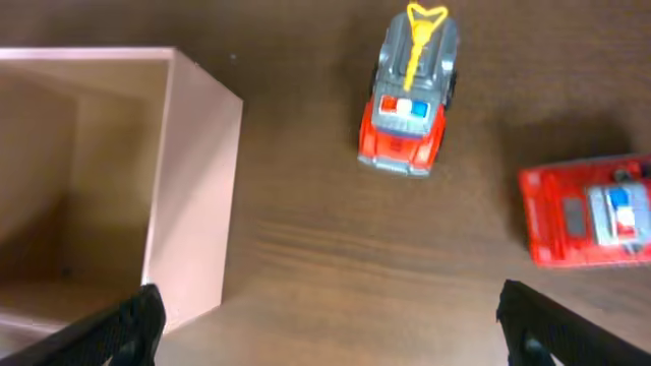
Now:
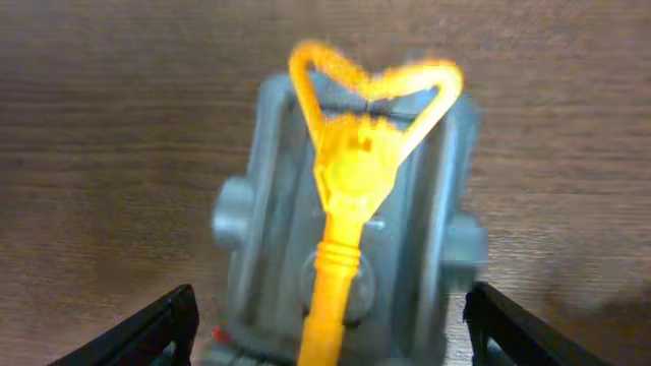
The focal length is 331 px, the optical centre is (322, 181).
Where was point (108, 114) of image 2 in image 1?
[304, 45]
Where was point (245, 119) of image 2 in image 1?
[367, 47]
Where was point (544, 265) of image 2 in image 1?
[499, 110]
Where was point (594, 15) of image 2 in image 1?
[533, 0]
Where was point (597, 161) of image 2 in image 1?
[528, 65]
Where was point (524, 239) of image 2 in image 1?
[491, 98]
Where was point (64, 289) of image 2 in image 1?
[283, 120]
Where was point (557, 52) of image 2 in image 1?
[514, 17]
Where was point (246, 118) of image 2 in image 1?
[368, 47]
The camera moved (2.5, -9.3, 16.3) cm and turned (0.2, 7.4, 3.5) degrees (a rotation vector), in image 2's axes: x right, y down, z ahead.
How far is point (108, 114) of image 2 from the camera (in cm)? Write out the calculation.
In image 1: (304, 45)
Lens distortion: small
Corrected for the turn = (304, 45) rotated by (-0.2, -7.4, -3.5) degrees = (252, 47)
Disparity in x = 252 - 108 = 144 px
Pixels from centre = 252 - 322 = -70 px
Depth = (focal length * move right - pixels from centre * move ahead) / disparity = (331 * 2.5 - (-70) * 16.3) / 144 = (827.5 - (-1141)) / 144 = 1968.5 / 144 = 13.7 cm
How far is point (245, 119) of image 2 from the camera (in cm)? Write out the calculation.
In image 1: (367, 47)
Lens distortion: small
Corrected for the turn = (367, 47) rotated by (-0.2, -7.4, -3.5) degrees = (316, 48)
Disparity in x = 316 - 245 = 71 px
Pixels from centre = 316 - 322 = -6 px
Depth = (focal length * move right - pixels from centre * move ahead) / disparity = (331 * 2.5 - (-6) * 16.3) / 71 = (827.5 - (-97.8)) / 71 = 925.3 / 71 = 13.0 cm
